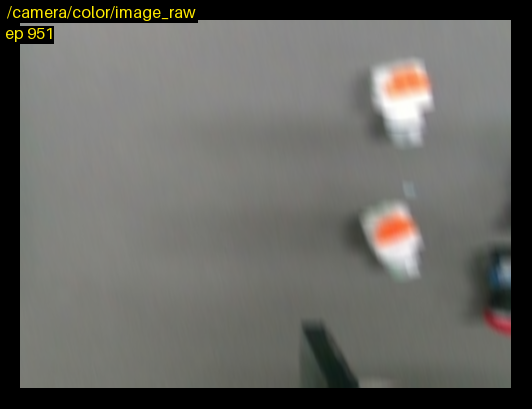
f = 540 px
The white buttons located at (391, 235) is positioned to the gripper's right.
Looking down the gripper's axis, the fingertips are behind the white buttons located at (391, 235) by 304 mm.
